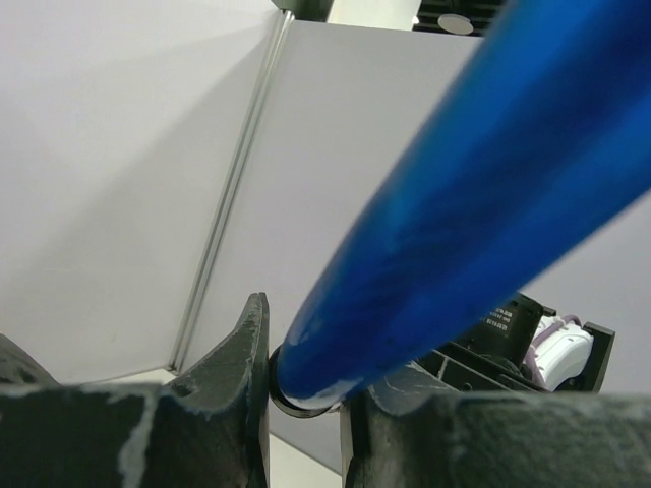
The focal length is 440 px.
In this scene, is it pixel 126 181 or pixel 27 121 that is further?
pixel 126 181

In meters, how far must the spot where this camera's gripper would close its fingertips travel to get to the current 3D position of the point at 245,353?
0.058

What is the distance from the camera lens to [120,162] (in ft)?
2.715

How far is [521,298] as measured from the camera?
309 millimetres

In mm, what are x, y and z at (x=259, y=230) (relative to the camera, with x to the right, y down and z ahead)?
(-162, -34, 1079)

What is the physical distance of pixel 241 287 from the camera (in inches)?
42.71

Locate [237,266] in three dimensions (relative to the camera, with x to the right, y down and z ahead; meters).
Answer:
(-0.221, 0.057, 1.097)

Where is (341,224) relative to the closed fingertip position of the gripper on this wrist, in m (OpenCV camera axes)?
(0.040, -0.064, 0.840)

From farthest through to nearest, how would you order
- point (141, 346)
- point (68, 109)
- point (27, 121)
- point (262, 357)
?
point (141, 346) → point (68, 109) → point (27, 121) → point (262, 357)

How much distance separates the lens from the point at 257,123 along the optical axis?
1.115 m

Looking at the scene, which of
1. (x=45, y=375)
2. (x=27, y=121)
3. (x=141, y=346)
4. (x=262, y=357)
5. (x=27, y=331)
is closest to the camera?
(x=262, y=357)

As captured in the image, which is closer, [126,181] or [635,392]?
[635,392]

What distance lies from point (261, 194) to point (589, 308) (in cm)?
73.1

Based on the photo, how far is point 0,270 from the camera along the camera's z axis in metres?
0.692

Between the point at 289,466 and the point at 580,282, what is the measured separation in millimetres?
630

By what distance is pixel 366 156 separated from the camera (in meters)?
0.976

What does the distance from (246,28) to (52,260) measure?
65.9 centimetres

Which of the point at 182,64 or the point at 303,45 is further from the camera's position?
the point at 303,45

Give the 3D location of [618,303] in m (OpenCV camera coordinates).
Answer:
(0.495, 0.101, 0.748)

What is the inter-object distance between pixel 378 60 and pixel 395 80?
0.066 meters

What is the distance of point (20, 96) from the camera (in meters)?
0.642

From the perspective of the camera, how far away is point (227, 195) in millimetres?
1120

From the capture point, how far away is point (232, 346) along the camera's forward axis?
9.6 cm

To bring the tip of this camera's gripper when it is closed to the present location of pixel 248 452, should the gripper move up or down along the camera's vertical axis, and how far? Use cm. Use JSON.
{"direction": "down", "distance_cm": 2.0}

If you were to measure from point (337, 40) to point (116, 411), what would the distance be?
111.8 centimetres

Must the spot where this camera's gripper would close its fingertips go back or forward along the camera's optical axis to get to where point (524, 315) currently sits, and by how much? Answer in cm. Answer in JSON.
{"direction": "forward", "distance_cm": 15.9}

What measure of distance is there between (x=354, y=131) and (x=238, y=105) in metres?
0.301
